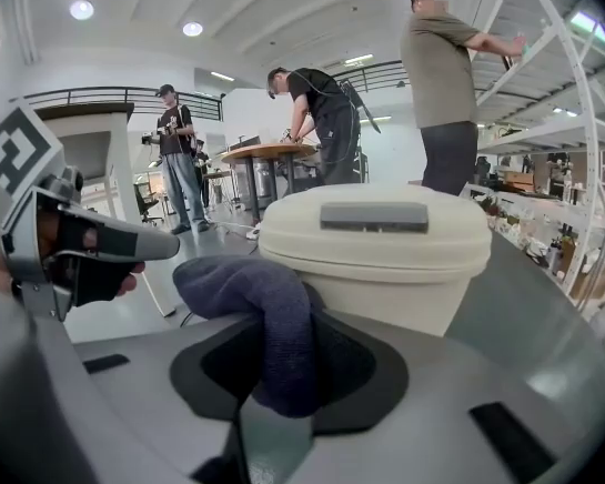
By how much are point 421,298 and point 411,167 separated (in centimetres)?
580.3

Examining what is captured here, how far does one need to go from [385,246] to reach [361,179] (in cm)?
274.4

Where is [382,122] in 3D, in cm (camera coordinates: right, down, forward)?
(255.1, -360.4, 418.9)

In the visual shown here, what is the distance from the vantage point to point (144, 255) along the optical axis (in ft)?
0.35

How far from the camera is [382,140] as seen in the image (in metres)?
4.43

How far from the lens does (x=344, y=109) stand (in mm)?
1027

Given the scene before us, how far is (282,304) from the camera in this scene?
3.54 inches

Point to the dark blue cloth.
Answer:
(246, 288)

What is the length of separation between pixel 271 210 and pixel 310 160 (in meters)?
2.61

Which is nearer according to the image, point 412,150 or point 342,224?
point 342,224

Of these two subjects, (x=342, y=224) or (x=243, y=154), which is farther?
(x=243, y=154)

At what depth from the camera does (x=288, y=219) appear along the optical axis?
12.3 centimetres

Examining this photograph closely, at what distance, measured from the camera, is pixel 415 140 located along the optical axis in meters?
3.96

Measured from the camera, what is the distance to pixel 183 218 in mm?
1829

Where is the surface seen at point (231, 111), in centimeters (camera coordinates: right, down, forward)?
(-217.6, -407.4, 403.2)

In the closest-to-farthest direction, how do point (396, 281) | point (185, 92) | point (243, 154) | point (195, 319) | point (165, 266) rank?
point (396, 281), point (195, 319), point (165, 266), point (243, 154), point (185, 92)

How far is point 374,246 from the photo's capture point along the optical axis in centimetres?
9.6

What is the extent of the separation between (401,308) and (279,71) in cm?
180.7
